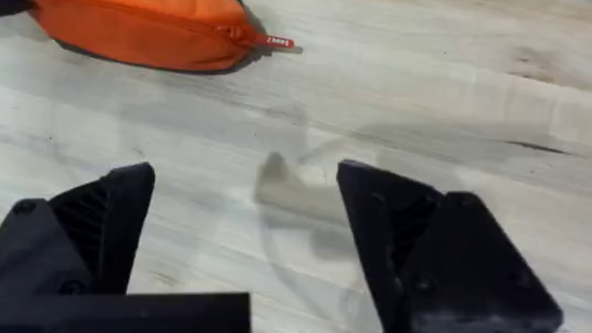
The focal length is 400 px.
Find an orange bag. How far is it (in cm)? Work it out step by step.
Location: (144, 21)
Endpoints: (35, 4), (293, 43)
Apparent span = √((293 − 35)² + (43 − 4)²) = 261 px
Actual span ≈ 24.6 cm
Depth = focal length × actual span / apparent span = 400 × 24.6 / 261 = 37.7 cm
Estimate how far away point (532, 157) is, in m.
0.36
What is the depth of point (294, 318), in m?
0.41
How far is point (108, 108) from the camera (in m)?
0.45
